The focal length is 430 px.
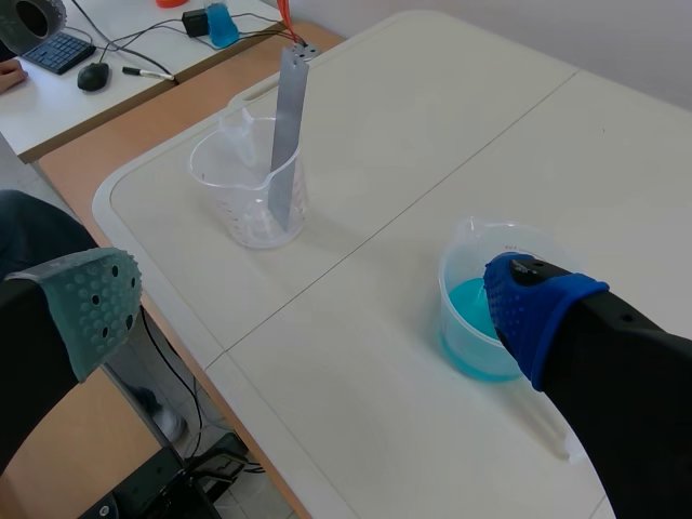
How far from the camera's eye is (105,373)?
1.837ft

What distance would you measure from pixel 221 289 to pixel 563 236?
1.026 feet

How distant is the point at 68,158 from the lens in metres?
0.823

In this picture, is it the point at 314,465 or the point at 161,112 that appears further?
the point at 161,112

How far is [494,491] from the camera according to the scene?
0.275 meters

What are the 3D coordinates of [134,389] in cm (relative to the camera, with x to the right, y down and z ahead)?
(-61.9, 37.8, 119.2)

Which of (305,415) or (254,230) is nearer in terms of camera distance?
(305,415)

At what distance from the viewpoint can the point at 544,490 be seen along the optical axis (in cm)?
27.3

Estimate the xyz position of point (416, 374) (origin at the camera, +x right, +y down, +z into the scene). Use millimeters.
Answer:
(49, 89, 322)

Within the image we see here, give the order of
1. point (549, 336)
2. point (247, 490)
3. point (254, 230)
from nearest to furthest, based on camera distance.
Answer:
1. point (549, 336)
2. point (254, 230)
3. point (247, 490)

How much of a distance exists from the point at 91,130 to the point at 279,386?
2.749ft

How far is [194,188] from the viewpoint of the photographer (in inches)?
17.59

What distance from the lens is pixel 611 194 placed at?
40.6 centimetres

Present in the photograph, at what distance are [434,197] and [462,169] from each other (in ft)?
0.162

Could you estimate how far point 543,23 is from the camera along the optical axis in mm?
645

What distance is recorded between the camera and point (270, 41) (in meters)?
1.011

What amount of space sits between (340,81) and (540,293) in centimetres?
50.5

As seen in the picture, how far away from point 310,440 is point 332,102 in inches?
15.20

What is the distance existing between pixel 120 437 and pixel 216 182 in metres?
0.360

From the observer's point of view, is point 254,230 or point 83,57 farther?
point 83,57

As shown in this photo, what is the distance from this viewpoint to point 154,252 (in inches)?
15.86

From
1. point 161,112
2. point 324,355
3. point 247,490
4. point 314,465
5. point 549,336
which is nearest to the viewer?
point 549,336

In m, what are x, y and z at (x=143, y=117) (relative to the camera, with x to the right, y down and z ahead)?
(-0.438, -0.293, 0.879)
